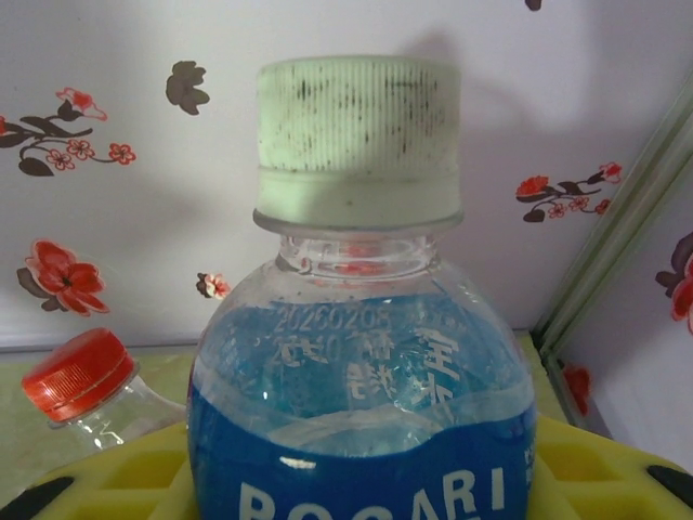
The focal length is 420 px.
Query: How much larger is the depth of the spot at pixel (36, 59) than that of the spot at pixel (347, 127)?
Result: Roughly 23 cm
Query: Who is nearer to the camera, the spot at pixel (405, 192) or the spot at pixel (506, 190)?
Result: The spot at pixel (405, 192)
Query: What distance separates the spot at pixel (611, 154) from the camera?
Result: Roughly 40 cm
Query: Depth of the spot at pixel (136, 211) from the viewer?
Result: Roughly 40 cm
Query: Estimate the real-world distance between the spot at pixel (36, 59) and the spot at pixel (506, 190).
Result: Roughly 41 cm
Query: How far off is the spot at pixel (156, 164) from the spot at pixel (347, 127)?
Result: Roughly 35 cm
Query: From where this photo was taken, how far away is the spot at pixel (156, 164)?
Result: Roughly 37 cm
